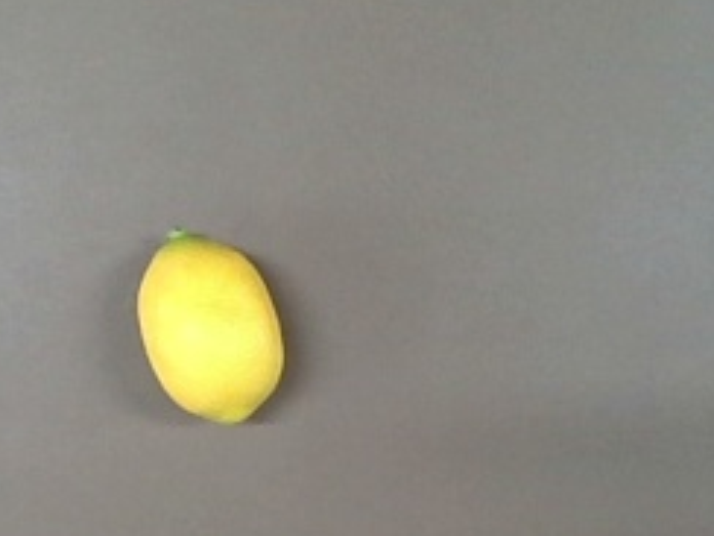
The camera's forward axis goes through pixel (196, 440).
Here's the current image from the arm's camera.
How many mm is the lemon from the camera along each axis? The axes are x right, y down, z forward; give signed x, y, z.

(3, -60, 502)

